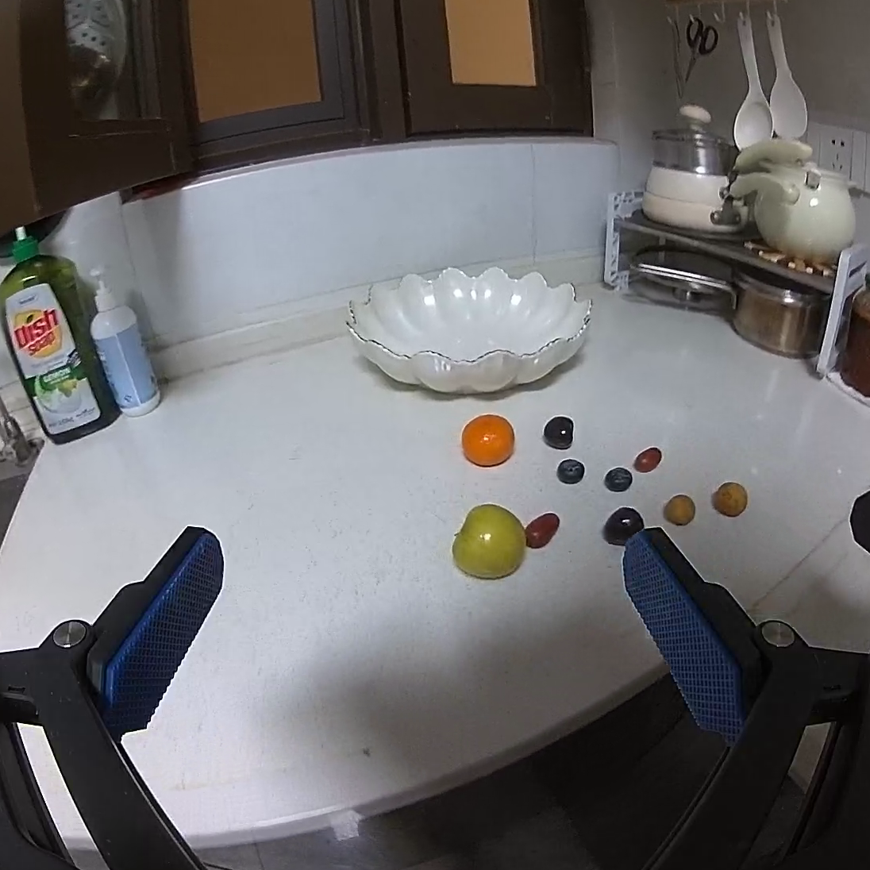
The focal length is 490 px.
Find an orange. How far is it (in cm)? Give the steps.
Pixel: (489, 440)
Edges: (461, 441), (514, 441)
Size in the image = 514 - 461 = 53 px
Actual size ~ 4.5 cm
Distance = focal length * actual size / size in the image = 490 * 4.5 / 53 = 41.6 cm
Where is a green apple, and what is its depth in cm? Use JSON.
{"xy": [489, 540], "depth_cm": 28.8}
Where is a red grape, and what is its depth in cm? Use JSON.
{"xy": [542, 529], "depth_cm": 32.5}
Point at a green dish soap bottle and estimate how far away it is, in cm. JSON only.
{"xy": [52, 349], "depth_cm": 43.6}
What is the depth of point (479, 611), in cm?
28.4
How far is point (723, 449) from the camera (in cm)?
39.2
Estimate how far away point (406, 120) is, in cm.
65.0
